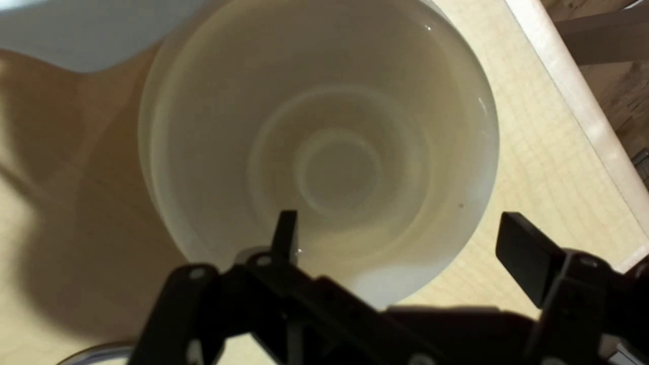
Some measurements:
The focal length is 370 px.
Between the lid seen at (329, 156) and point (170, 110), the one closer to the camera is point (170, 110).
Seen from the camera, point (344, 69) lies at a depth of 20.2 cm.
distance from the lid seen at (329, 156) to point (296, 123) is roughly 2.7 cm
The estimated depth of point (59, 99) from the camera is 19.2 cm.
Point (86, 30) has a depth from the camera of 11.2 cm.
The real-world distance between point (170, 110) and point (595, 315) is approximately 18.5 cm.
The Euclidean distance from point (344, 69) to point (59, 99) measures 14.9 cm.
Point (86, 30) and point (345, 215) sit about 15.7 cm from each other.
